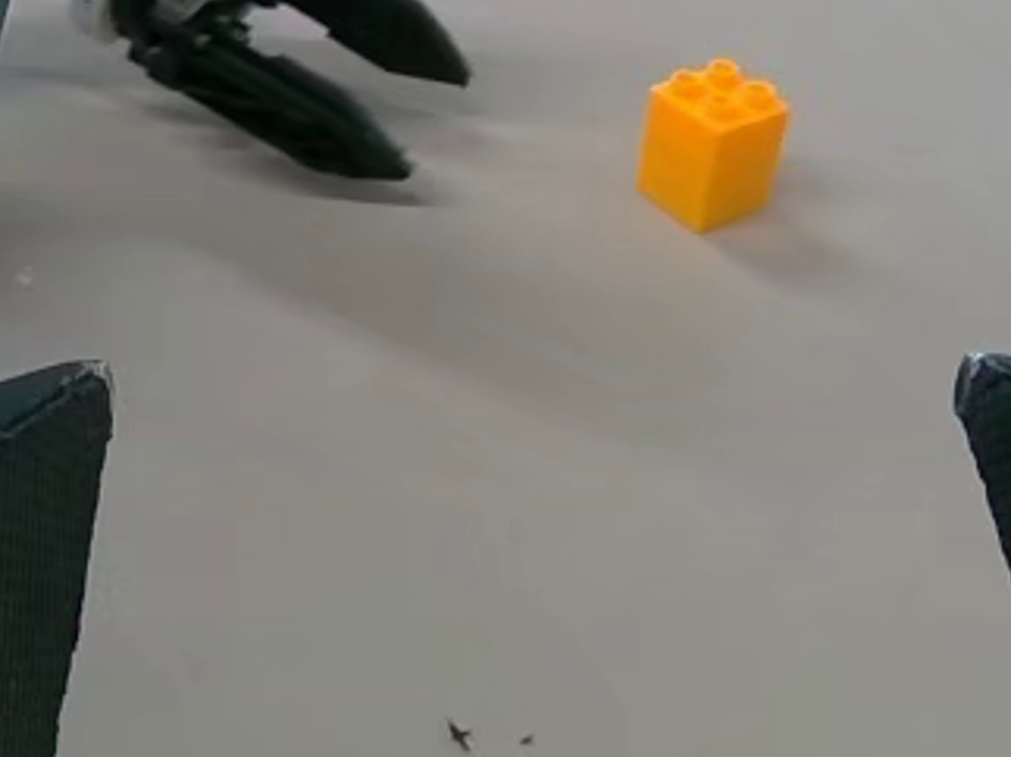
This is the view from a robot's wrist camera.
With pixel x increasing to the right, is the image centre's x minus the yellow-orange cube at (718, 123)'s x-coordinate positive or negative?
negative
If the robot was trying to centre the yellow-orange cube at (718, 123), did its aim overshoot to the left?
yes
